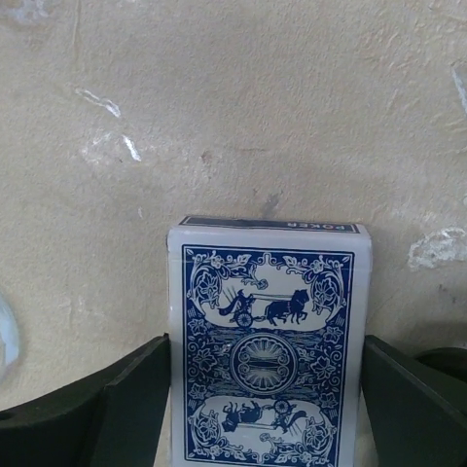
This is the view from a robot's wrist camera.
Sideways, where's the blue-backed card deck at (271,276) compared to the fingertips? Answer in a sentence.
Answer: The horizontal offset in the image from the tool tip to the blue-backed card deck is 0.002 meters to the right.
